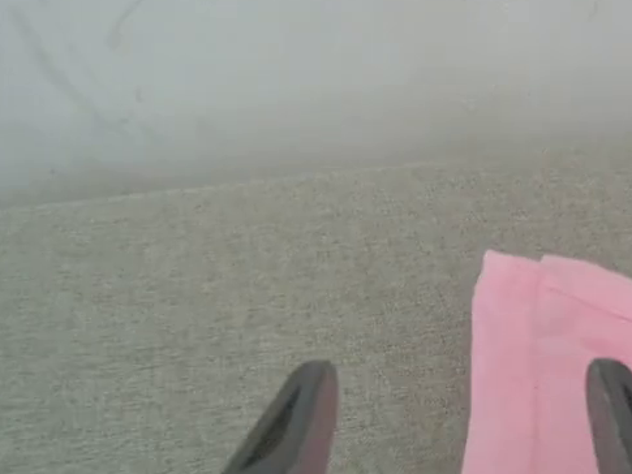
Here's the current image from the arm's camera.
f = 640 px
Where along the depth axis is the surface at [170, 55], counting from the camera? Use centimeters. 33.3 cm
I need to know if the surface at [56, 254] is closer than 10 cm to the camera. no
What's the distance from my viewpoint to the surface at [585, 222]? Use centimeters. 24.5 cm
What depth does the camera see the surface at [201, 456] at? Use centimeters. 19.5 cm
